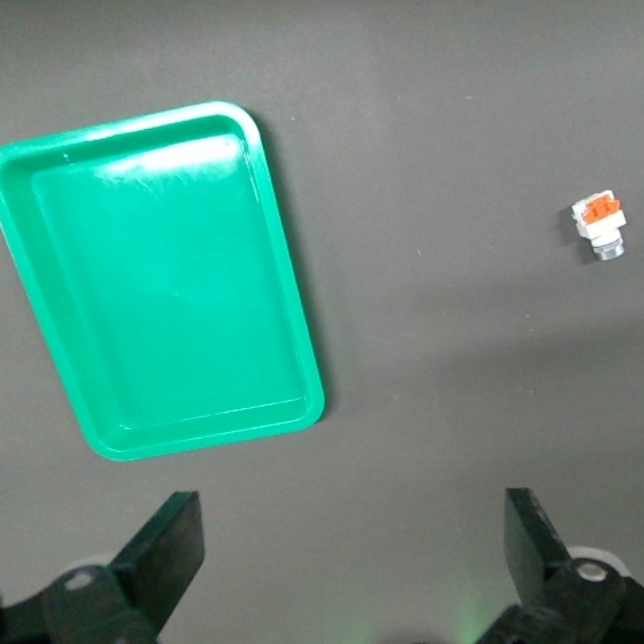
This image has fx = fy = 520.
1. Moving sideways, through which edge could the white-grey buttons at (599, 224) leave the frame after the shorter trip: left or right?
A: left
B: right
B
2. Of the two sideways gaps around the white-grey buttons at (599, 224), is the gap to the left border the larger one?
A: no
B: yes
B
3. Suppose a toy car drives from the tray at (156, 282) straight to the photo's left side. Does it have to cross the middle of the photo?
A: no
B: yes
A
